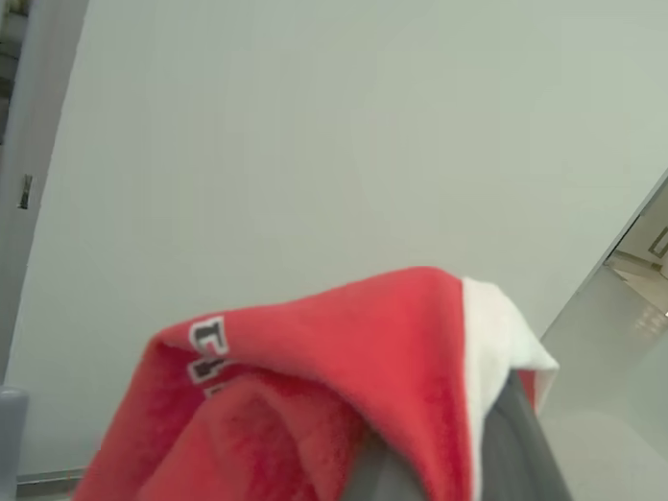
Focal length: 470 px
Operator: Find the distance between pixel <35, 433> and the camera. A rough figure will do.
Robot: 64 centimeters.
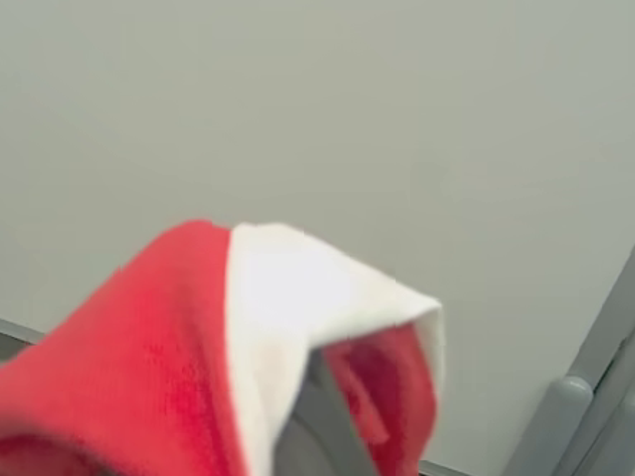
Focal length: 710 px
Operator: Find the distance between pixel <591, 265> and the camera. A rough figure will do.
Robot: 66 centimeters.
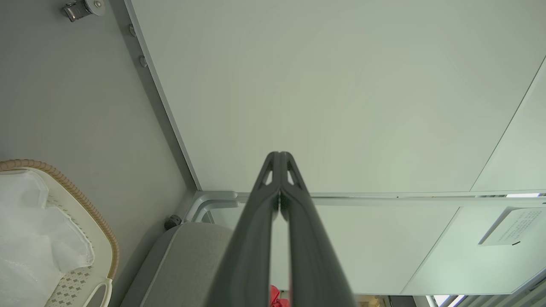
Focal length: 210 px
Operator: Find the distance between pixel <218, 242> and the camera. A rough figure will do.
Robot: 66 centimeters.
